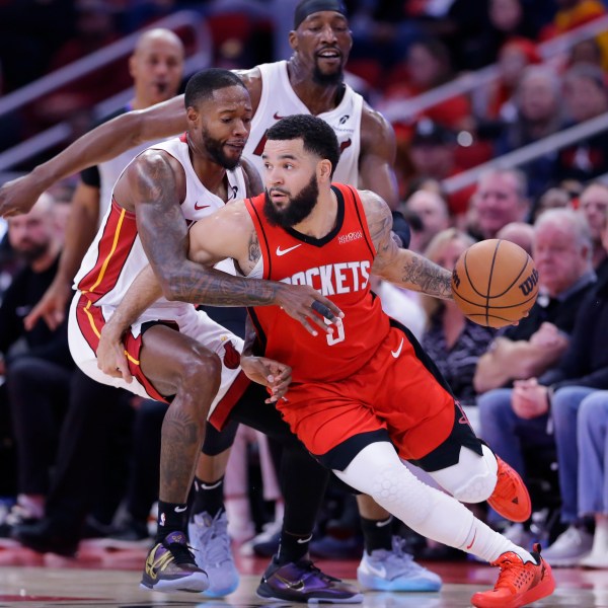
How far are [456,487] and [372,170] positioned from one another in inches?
106

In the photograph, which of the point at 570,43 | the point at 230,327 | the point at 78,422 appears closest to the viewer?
the point at 230,327

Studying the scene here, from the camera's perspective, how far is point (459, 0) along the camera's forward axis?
83.5 ft

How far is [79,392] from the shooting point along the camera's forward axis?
14375 mm

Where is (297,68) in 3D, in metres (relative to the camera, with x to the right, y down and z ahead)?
(-0.03, -1.09, 11.74)

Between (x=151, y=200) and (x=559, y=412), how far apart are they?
3887 millimetres

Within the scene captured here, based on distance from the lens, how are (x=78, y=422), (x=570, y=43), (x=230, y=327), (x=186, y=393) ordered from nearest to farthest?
(x=186, y=393) → (x=230, y=327) → (x=78, y=422) → (x=570, y=43)

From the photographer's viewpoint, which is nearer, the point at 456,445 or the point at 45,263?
the point at 456,445

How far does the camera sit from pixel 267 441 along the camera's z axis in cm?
1442

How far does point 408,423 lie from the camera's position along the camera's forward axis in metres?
9.55

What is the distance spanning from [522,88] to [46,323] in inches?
216

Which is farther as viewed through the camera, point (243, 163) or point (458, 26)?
point (458, 26)

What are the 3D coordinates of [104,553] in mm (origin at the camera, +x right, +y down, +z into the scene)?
(-1157, 1452, 14781)

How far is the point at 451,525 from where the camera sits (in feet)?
29.8

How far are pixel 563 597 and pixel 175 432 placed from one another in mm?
1782

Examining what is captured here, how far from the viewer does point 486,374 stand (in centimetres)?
1369

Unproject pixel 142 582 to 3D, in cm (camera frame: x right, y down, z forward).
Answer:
(-60, 103, 938)

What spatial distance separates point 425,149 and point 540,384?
6999 mm

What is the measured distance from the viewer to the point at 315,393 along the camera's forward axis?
31.0ft

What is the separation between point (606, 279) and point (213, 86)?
402 cm

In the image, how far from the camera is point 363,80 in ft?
83.6

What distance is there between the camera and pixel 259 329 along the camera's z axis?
9.62 meters

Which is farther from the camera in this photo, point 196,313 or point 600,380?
point 600,380
